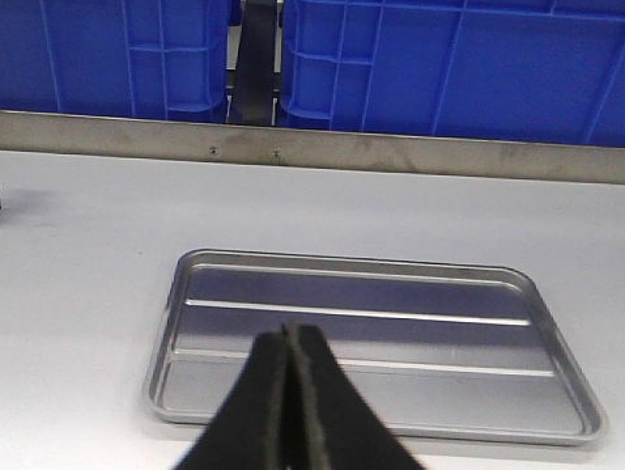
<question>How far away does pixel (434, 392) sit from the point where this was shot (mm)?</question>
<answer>358</answer>
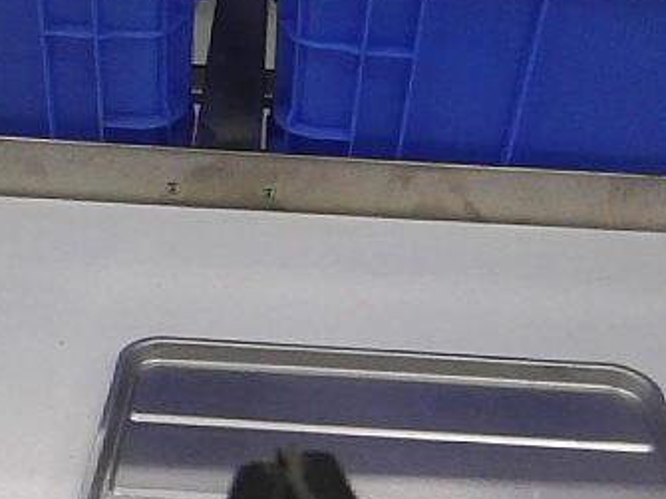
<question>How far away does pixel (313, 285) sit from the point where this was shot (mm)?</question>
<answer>512</answer>
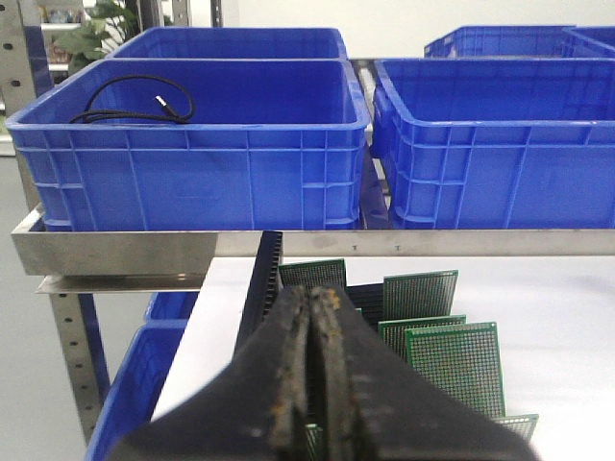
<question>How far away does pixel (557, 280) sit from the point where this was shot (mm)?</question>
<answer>563</answer>
